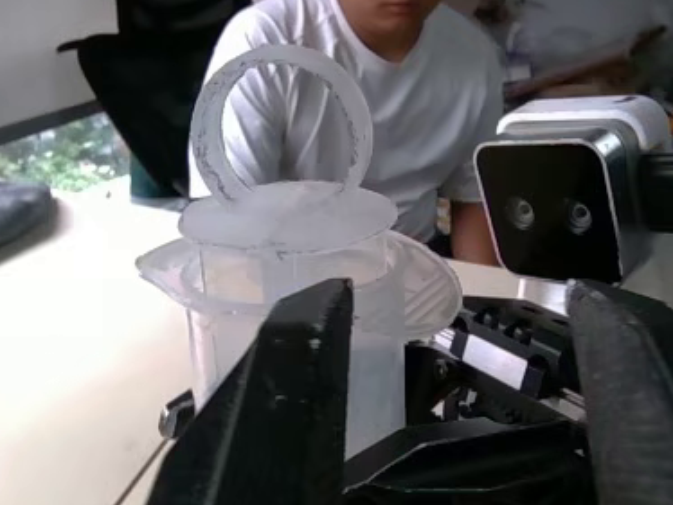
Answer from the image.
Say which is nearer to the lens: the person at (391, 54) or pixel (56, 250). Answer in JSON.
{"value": "pixel (56, 250)"}

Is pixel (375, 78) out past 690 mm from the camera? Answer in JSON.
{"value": true}

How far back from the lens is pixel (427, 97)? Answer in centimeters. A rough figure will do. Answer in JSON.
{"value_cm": 102}

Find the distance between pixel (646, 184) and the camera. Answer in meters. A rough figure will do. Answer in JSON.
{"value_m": 0.17}

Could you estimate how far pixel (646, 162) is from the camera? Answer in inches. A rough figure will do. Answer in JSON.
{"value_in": 7}

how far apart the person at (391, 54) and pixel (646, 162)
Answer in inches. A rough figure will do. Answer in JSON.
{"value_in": 34}

